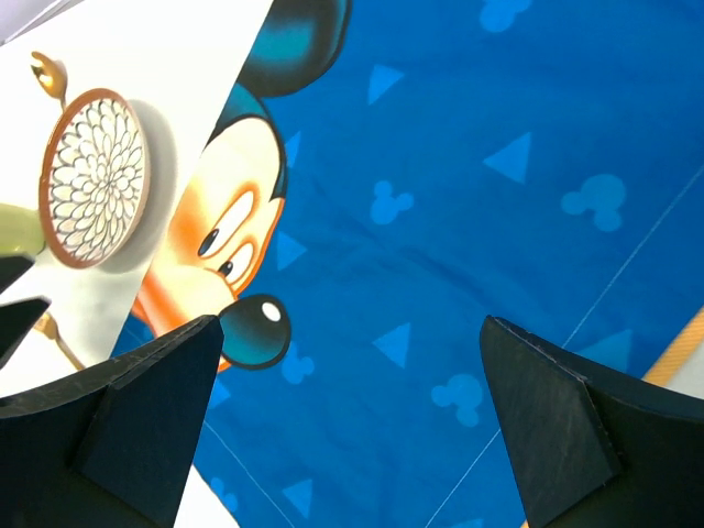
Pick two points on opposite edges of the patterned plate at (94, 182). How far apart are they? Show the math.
Physical span ≈ 20.1 cm
Edge pixels: (79, 267), (110, 90)
Span in pixels = √((110 - 79)² + (267 - 90)²) = 180 px
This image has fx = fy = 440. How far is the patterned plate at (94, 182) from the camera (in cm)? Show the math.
Distance = focal length · physical span / span in pixels = 440 · 20.1 / 180 = 49.1 cm
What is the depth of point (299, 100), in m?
0.377
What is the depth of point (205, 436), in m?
0.411
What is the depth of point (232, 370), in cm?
39.8
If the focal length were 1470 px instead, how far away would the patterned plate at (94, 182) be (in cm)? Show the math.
Distance = focal length · physical span / span in pixels = 1470 · 20.1 / 180 = 164.2 cm
